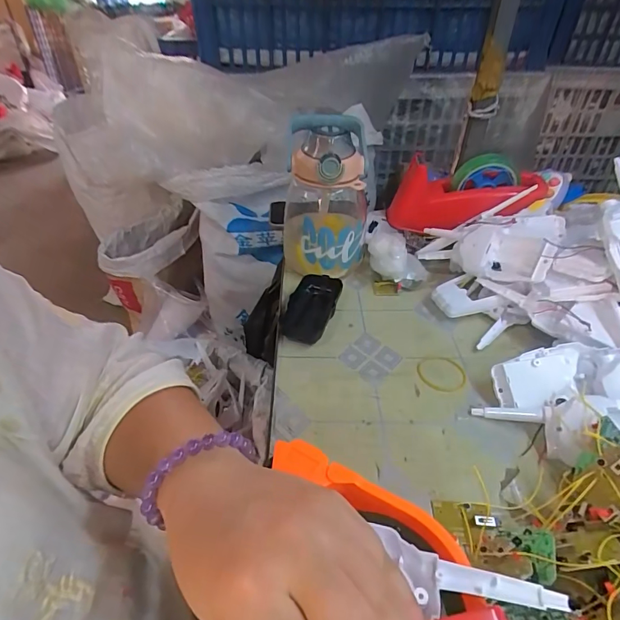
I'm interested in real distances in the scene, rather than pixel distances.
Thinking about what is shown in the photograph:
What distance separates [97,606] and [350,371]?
0.889 feet

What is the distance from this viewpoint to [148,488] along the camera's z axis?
0.680 ft

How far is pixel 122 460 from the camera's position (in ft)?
0.863

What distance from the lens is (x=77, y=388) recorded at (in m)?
0.274

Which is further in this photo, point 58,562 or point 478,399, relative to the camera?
point 478,399

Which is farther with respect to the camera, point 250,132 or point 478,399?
point 250,132

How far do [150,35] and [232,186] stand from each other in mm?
1290

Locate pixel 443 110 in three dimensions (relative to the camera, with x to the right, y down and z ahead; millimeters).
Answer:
(309, -461, 931)

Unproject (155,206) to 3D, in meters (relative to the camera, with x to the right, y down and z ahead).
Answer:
(-0.411, -0.275, 1.075)

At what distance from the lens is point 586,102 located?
1.035 metres

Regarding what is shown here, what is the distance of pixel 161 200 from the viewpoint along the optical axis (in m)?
1.107

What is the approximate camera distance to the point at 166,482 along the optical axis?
0.210 meters

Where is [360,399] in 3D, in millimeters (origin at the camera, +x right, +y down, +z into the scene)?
(49, 87, 392)

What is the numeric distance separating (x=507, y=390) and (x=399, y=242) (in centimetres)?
21.9

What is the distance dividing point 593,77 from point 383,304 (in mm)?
962

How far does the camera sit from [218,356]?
754 mm

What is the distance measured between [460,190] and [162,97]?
582 mm

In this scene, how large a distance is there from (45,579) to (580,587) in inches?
12.32

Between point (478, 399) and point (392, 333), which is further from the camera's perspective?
point (392, 333)

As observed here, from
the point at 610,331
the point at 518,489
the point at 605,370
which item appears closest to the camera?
the point at 518,489

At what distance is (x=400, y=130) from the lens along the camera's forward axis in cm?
95.5

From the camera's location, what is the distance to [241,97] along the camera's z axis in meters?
0.697

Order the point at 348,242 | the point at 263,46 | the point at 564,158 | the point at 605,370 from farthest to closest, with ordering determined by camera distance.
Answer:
the point at 564,158 → the point at 263,46 → the point at 348,242 → the point at 605,370
